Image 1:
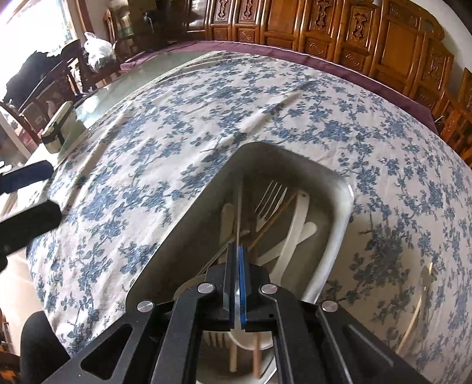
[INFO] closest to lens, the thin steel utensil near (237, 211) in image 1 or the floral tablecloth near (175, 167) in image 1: the thin steel utensil
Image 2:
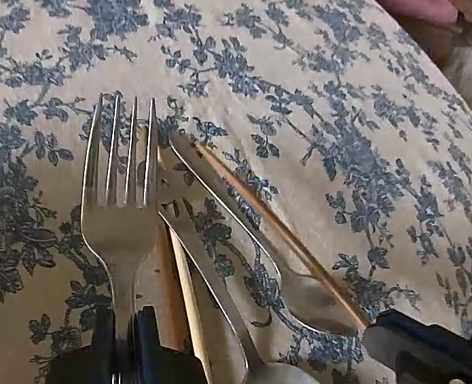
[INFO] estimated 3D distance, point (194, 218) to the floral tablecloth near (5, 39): 18.4 cm
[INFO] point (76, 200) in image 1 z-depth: 23.8 cm
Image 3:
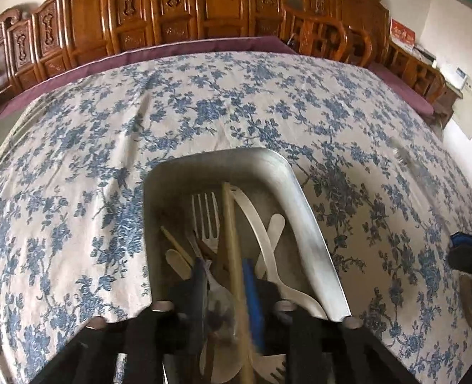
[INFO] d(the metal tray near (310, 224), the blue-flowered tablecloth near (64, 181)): 29.0 cm
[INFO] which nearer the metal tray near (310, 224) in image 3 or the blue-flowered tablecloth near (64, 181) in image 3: the metal tray
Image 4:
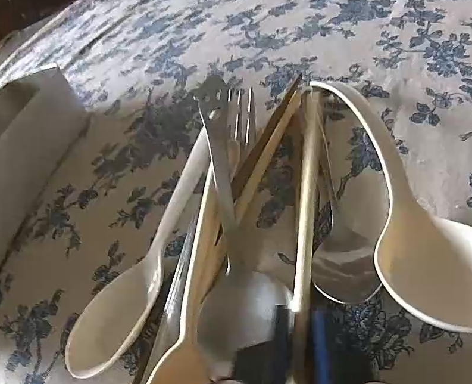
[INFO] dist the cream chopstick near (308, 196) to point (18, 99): 30.3 cm
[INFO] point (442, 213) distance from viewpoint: 13.8 cm
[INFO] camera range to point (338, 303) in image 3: 12.4 cm
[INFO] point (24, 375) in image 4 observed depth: 15.3 cm
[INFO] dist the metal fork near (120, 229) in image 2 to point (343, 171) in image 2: 17.3 cm
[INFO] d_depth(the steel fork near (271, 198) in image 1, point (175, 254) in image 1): 5.1 cm
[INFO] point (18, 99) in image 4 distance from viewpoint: 30.4 cm
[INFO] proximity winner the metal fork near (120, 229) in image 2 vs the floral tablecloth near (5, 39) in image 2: the metal fork
